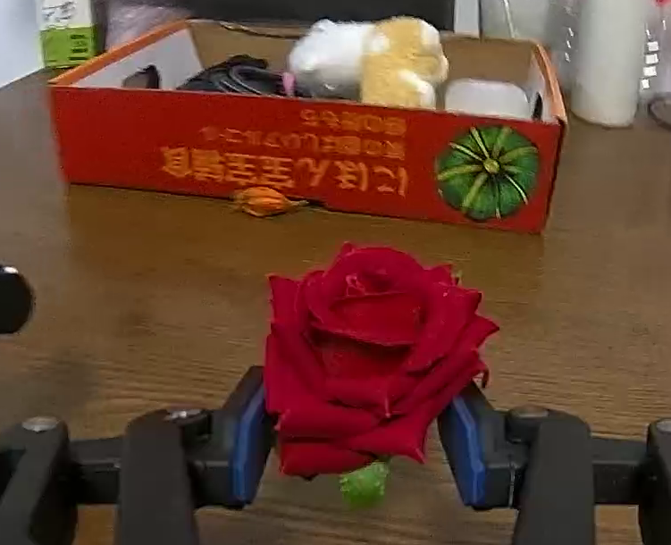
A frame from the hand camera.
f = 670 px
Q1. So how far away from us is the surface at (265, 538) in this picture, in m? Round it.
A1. Its depth is about 0.20 m.

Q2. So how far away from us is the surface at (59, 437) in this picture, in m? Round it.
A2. Its depth is about 0.09 m.

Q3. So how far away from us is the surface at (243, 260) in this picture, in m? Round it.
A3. Its depth is about 0.34 m.

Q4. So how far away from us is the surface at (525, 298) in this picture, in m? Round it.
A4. Its depth is about 0.31 m.

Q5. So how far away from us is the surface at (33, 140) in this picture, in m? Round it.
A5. Its depth is about 0.50 m.

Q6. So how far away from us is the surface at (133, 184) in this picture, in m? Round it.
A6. Its depth is about 0.41 m.

